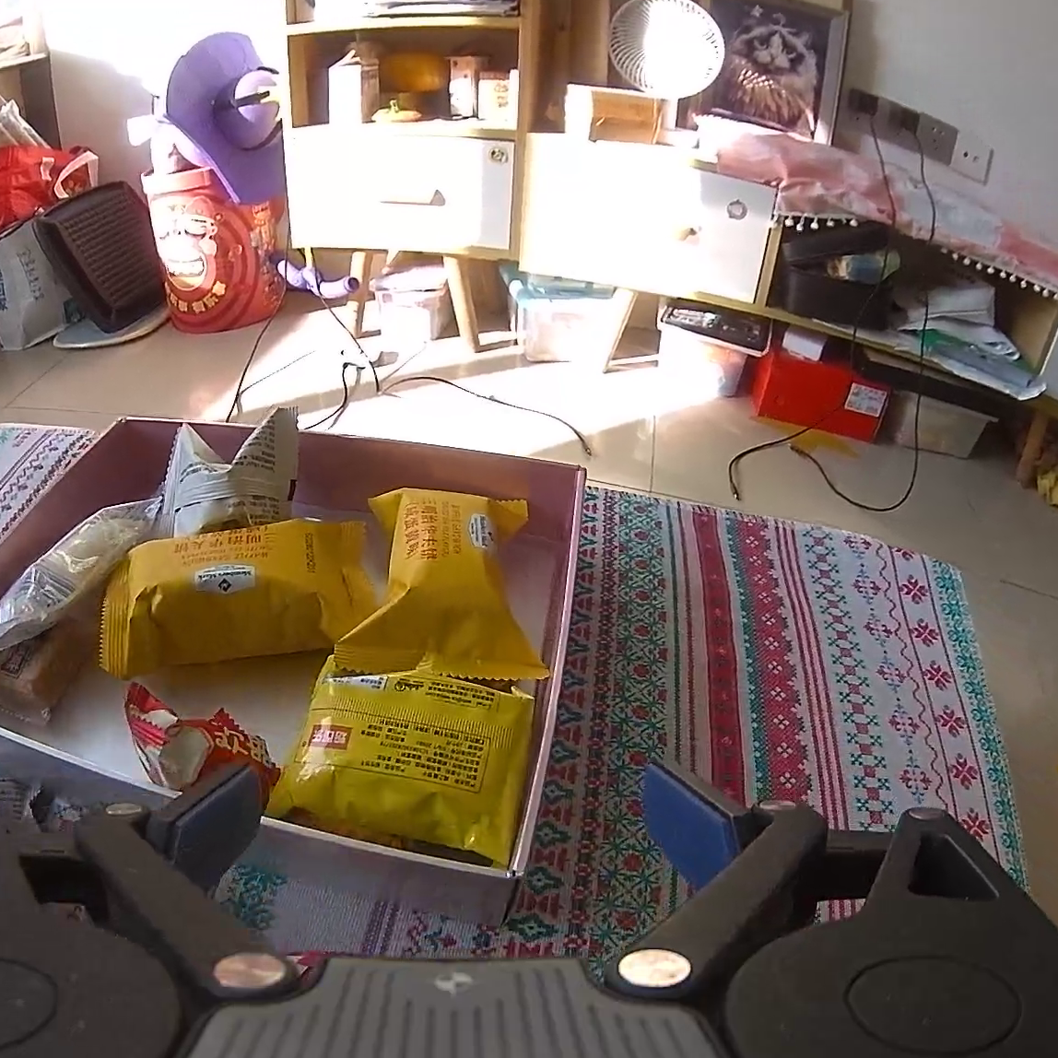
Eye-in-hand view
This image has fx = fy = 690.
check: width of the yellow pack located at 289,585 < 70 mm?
yes
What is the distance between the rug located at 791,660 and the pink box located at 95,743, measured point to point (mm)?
301 mm or so.
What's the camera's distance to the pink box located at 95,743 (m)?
0.244 m from the camera.
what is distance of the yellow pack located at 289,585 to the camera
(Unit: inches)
Around 9.8 in.
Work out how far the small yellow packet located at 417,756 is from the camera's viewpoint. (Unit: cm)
The camera is 19.9 cm from the small yellow packet located at 417,756.
